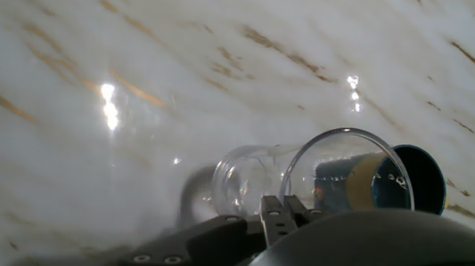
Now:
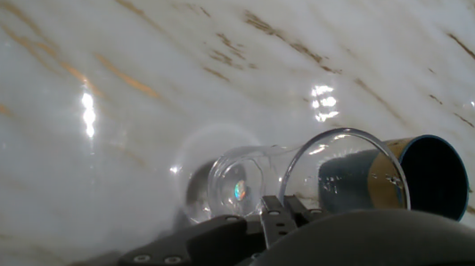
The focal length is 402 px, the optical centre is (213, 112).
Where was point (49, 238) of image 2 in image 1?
[67, 227]
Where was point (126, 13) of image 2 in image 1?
[135, 32]
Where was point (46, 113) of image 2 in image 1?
[65, 120]
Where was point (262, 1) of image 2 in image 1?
[261, 16]
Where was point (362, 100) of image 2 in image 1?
[357, 107]
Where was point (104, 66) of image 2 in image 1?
[115, 79]
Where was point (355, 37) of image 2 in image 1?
[352, 48]
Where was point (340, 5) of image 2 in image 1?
[339, 17]
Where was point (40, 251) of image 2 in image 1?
[59, 237]
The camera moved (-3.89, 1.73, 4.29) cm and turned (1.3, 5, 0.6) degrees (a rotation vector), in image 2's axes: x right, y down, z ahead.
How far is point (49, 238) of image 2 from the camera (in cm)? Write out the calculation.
Match in image 1: (67, 227)
Lens distortion: small
Corrected for the turn = (67, 227) rotated by (-1.3, -5, -0.6) degrees = (26, 243)
Disparity in x = 26 − 49 = -23 px
Pixels from centre = 26 − 213 = -187 px
Depth = (focal length × move right − pixels from centre × move ahead) / disparity = (402 × (-3.89) − (-187) × 4.29) / (-23) = (-1563.78 − (-802.23)) / (-23) = -761.55 / (-23) = 33.1 cm
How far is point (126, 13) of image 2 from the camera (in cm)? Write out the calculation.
Match in image 1: (135, 32)
Lens distortion: small
Corrected for the turn = (135, 32) rotated by (-1.3, -5, -0.6) degrees = (97, 41)
Disparity in x = 97 − 126 = -29 px
Pixels from centre = 97 − 213 = -116 px
Depth = (focal length × move right − pixels from centre × move ahead) / disparity = (402 × (-3.89) − (-116) × 4.29) / (-29) = (-1563.78 − (-497.64)) / (-29) = -1066.14 / (-29) = 36.8 cm
